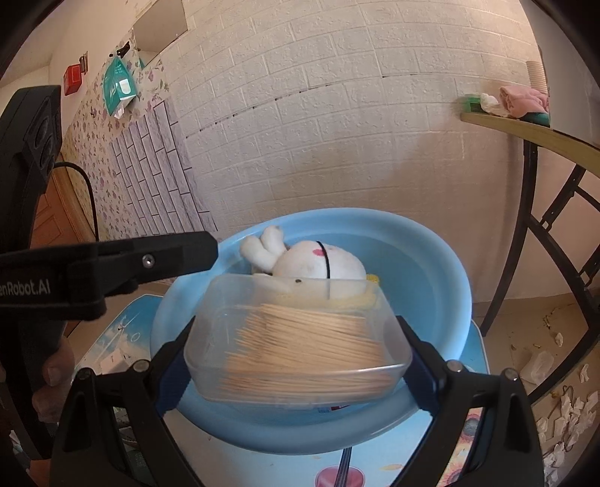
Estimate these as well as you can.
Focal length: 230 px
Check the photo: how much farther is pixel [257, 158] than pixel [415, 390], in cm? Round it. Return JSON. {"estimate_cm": 59}
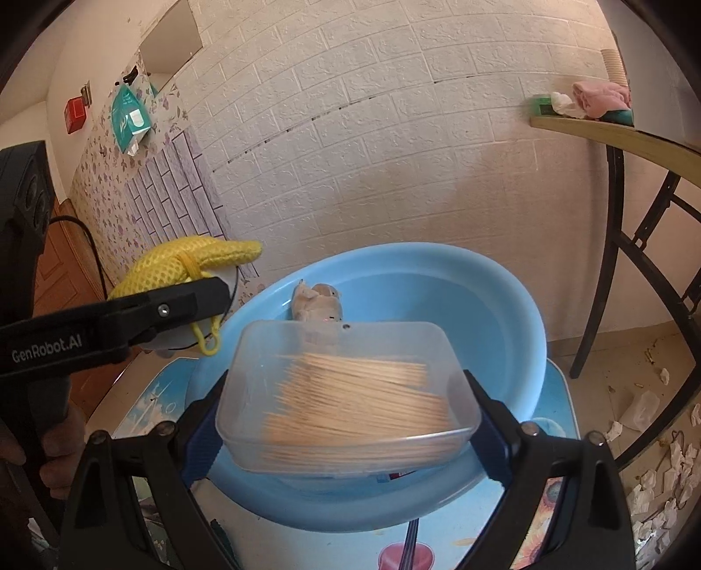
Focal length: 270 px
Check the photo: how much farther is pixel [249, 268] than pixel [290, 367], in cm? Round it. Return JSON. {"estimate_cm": 80}
